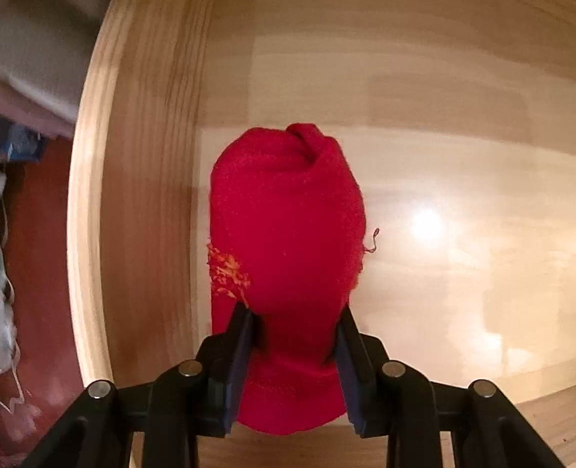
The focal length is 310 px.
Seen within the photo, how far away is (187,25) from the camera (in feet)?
0.424

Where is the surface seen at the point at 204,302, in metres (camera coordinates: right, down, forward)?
(-0.043, 0.036, 0.154)

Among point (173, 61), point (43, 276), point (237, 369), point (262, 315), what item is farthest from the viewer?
point (43, 276)

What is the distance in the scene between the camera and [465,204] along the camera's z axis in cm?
13.5

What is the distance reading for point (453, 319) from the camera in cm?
13.7

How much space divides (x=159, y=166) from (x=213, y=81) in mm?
58

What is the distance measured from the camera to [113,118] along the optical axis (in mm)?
92

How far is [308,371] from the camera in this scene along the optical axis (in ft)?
0.343

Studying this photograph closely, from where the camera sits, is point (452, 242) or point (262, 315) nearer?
point (262, 315)

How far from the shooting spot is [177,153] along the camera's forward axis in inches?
5.46

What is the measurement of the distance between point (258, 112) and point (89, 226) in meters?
0.097

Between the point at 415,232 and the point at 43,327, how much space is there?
0.819 m

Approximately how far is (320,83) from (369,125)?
3.2 cm

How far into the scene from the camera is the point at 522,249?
0.131 m

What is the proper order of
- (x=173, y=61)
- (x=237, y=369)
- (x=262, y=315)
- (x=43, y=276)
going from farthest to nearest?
(x=43, y=276) > (x=173, y=61) > (x=262, y=315) > (x=237, y=369)

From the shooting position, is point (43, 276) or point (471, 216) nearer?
point (471, 216)

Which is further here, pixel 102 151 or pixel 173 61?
pixel 173 61

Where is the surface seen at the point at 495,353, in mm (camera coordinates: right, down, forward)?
(116, 67, 135)

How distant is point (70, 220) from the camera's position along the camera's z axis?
8.1 cm

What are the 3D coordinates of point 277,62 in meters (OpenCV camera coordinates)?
(-0.006, -0.089, 0.143)

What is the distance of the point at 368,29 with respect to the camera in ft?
0.449

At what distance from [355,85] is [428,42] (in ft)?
0.176

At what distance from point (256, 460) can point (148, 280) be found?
0.324 ft
